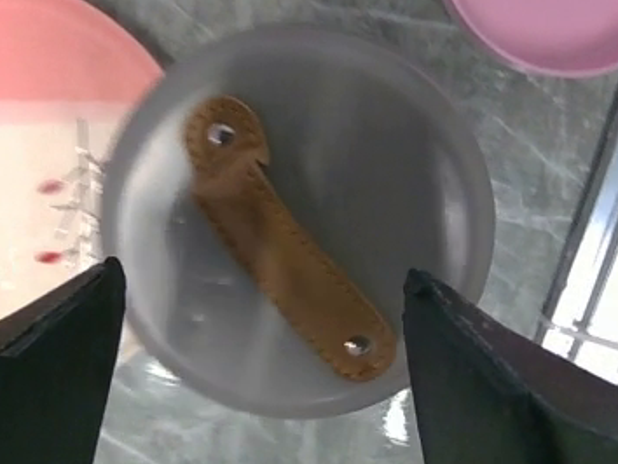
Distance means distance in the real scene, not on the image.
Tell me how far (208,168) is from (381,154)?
0.139 ft

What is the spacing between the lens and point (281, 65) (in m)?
0.166

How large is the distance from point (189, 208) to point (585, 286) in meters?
0.237

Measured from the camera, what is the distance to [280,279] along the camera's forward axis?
16.8 cm

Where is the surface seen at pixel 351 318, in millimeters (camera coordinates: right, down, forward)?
(11, 21, 173)

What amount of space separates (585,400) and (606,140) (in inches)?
10.80

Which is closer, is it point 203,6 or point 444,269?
point 444,269

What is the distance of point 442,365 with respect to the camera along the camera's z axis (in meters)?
0.114

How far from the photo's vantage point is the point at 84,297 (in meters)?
0.122

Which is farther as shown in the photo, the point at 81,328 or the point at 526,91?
the point at 526,91

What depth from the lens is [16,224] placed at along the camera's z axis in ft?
1.122

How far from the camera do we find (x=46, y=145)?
1.089 feet

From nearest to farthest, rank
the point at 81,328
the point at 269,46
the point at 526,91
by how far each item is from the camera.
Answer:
the point at 81,328 < the point at 269,46 < the point at 526,91

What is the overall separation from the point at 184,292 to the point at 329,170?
49mm

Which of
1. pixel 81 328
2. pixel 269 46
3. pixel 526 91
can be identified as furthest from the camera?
pixel 526 91

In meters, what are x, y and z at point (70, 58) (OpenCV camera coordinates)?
(-0.115, -0.084, 0.321)

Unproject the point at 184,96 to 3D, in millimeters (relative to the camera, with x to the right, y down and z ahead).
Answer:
(-31, -34, 170)

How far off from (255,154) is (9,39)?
218mm

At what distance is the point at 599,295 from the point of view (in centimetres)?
33.9

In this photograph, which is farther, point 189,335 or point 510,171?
point 510,171

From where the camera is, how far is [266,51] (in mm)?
168

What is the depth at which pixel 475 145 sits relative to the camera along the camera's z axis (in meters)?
0.172

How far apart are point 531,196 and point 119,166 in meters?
0.220
